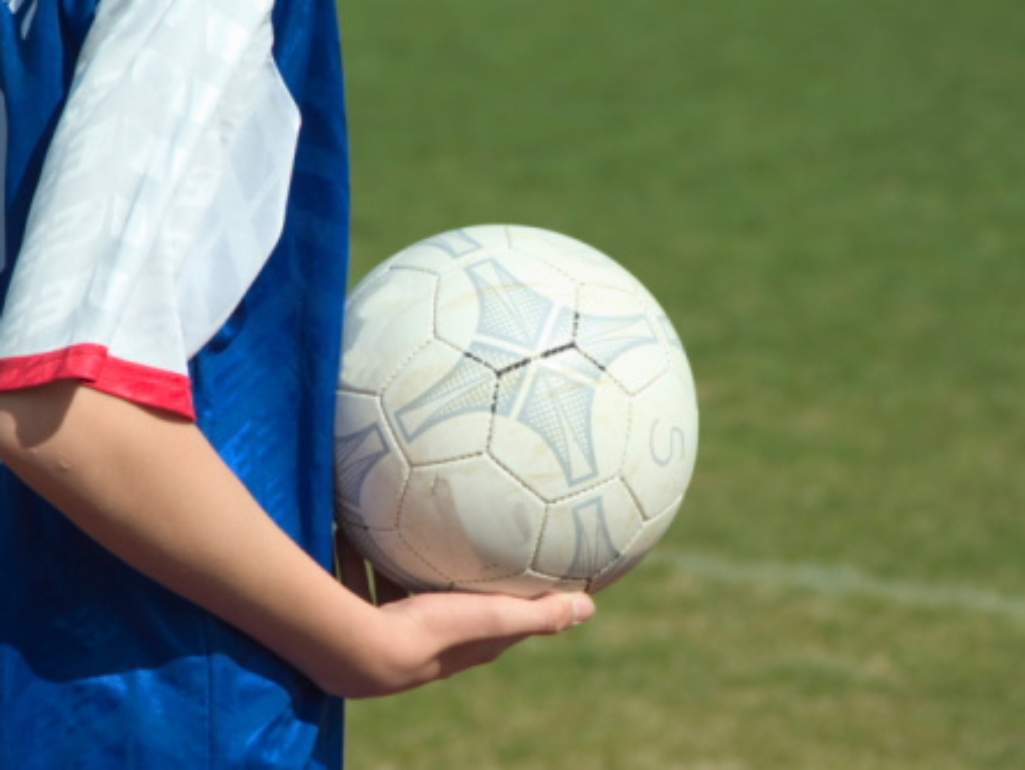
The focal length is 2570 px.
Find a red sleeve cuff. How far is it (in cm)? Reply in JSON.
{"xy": [93, 376], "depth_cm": 133.5}
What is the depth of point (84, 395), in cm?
134.1
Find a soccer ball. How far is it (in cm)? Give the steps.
Location: (506, 416)
Edge pixels: (451, 235), (562, 587)
Apparent span = √((562 - 451)² + (587 - 235)²) = 369 px
Real span ≈ 22.9 cm
Distance from the camera = focal length × real span / apparent span = 2570 × 22.9 / 369 = 159.5 cm
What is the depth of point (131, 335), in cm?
134.8
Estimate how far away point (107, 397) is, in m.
1.343
